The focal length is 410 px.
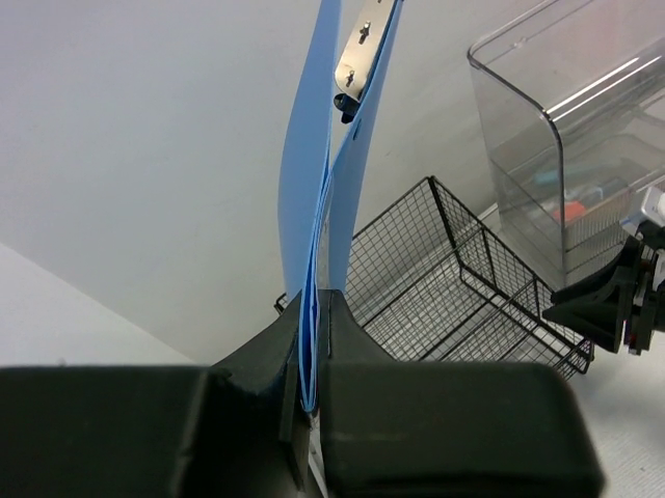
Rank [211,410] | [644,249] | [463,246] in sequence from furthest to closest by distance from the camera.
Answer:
[463,246], [644,249], [211,410]

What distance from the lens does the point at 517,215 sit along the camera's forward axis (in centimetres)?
58.4

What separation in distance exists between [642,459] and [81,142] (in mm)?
698

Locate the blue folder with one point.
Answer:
[324,176]

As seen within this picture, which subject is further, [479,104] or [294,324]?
[479,104]

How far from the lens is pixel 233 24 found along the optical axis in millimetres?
427

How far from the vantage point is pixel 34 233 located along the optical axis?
1.495 ft

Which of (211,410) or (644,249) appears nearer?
(211,410)

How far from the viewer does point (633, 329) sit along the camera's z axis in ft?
1.20

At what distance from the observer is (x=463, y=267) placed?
0.67m

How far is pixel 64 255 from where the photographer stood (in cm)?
48.4

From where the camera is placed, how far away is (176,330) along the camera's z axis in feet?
2.03

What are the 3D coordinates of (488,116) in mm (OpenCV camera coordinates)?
(190, -170, 499)

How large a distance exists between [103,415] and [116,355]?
1.774ft

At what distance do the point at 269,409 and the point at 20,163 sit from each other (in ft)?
1.58

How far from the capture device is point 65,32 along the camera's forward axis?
37.2 cm

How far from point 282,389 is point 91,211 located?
1.589 ft

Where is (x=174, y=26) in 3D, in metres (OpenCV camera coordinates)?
(-0.163, -0.231, 0.406)
